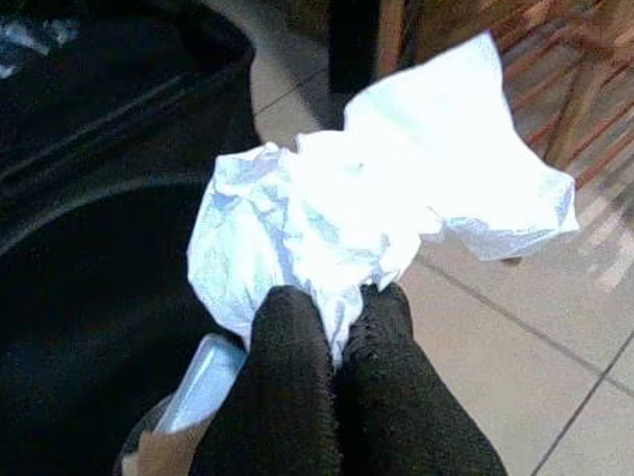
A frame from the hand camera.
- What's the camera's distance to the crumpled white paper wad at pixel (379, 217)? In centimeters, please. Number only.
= 10.2
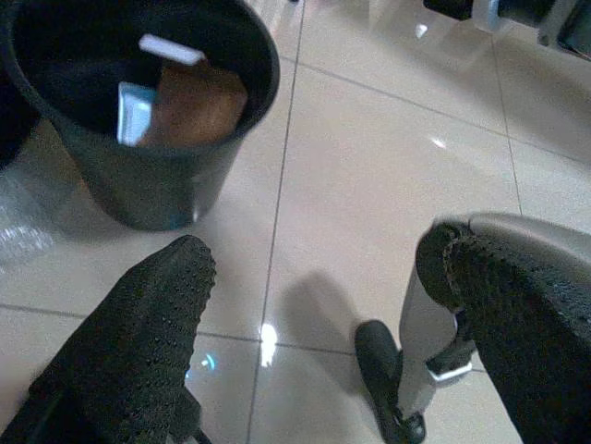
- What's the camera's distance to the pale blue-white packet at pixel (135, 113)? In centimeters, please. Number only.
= 51.1
